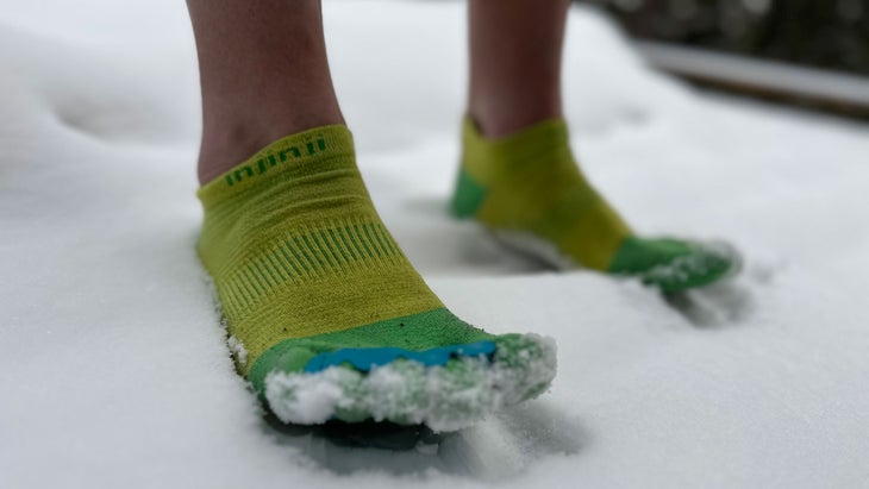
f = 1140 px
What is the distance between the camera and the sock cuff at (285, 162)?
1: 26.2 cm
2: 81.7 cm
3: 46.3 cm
3

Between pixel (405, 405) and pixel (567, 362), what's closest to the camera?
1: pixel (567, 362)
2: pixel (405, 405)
2

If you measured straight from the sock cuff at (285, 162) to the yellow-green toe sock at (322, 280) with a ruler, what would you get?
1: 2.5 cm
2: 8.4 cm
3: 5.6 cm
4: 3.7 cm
3

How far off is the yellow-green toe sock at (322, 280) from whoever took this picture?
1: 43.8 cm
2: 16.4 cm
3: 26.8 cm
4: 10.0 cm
1

